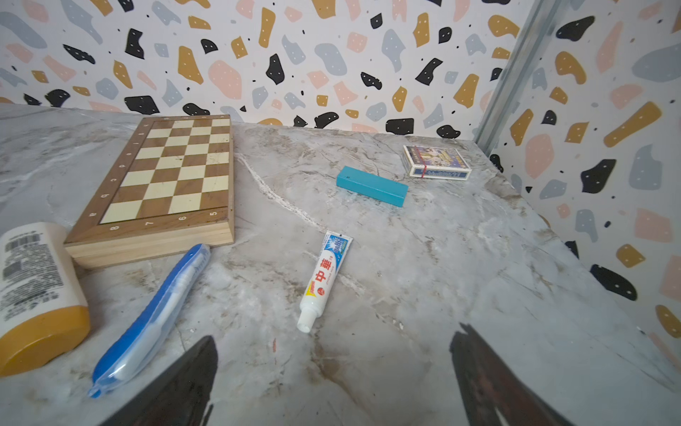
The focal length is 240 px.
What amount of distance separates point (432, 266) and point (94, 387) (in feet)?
0.866

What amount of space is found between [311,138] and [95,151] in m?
0.308

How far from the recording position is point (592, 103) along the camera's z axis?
30.2 cm

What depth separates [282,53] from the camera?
40.7 cm

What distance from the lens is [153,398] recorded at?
2.54 inches

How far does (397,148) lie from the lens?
1.366ft

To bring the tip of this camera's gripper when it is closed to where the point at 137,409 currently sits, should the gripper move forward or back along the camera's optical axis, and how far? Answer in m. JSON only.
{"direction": "back", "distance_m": 0.033}

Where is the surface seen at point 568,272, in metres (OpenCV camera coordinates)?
(0.240, 0.058, 0.245)

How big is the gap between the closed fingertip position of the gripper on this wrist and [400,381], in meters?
0.100

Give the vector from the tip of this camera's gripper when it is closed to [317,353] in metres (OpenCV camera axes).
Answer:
(-0.014, 0.045, 0.077)

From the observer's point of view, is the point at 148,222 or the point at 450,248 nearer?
the point at 148,222

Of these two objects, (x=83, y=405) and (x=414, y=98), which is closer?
(x=83, y=405)

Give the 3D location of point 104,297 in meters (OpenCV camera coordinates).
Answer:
(-0.185, 0.064, 0.190)

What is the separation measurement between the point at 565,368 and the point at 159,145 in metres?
0.452

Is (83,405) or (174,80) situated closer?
(83,405)

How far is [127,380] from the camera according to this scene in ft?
0.497

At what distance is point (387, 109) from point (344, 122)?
0.278ft

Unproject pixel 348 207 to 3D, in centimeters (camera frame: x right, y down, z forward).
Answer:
(1.6, -0.4, 29.0)

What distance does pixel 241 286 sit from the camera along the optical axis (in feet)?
0.675

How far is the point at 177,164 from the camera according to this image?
0.892ft

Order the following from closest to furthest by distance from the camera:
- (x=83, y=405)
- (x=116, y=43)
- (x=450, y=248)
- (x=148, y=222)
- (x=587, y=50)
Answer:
1. (x=83, y=405)
2. (x=148, y=222)
3. (x=450, y=248)
4. (x=587, y=50)
5. (x=116, y=43)

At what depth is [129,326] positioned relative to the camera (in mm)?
178

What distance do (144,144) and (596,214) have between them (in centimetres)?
56.0

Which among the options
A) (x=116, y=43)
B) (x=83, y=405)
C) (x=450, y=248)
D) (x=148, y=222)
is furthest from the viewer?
(x=116, y=43)

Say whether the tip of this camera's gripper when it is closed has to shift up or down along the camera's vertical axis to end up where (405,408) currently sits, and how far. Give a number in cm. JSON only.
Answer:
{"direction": "down", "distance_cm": 6.7}

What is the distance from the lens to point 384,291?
0.213 m

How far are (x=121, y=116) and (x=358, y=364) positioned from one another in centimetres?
53.0
